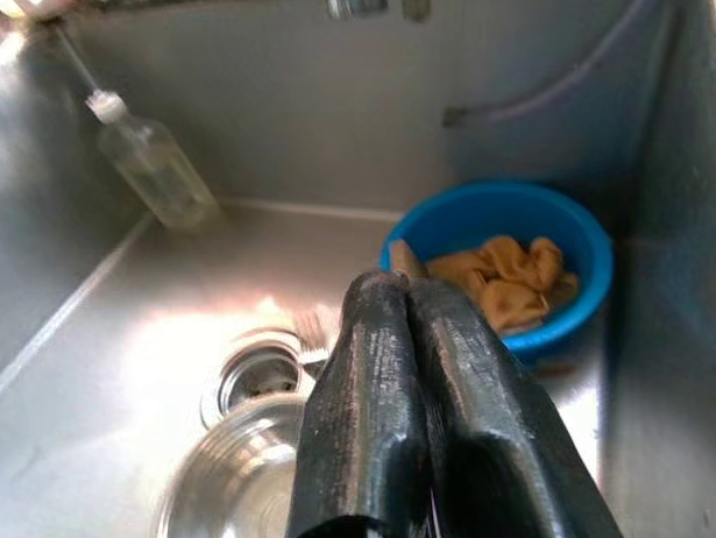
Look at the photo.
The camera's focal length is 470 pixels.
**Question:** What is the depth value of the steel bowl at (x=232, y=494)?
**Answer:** About 32.4 cm.

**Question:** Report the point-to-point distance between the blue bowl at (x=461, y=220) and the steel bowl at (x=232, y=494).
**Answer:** About 28.1 cm.

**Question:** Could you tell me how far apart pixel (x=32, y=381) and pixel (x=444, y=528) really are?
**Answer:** About 52.7 cm.

